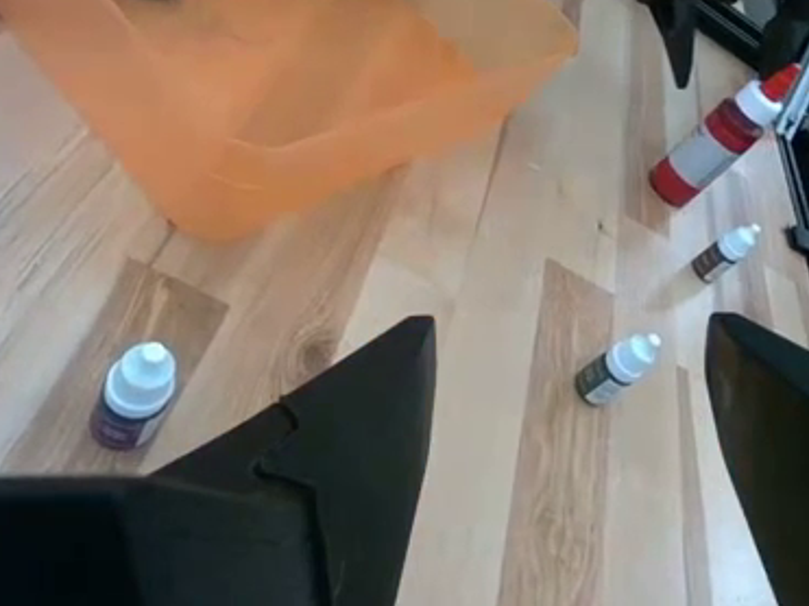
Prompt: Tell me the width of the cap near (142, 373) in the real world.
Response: 23 mm.

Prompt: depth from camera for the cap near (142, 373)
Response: 198 mm.

